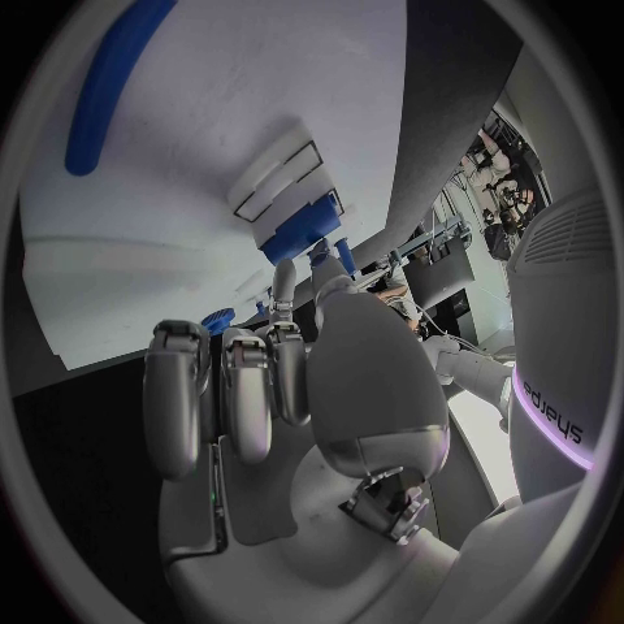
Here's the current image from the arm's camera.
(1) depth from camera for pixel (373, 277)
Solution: It's about 149.9 centimetres away.
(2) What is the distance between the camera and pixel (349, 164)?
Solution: Looks like 11.6 centimetres.
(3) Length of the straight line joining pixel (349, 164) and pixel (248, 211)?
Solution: Roughly 8.3 centimetres in a straight line.
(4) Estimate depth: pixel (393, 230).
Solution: I'd say 37.8 centimetres.
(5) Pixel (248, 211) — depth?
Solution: The camera is 9.7 centimetres from pixel (248, 211).
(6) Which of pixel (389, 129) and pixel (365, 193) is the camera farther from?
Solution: Probably pixel (365, 193).
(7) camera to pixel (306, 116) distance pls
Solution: Approximately 6.9 centimetres.
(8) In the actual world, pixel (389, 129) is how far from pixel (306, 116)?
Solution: Close to 7.1 centimetres.
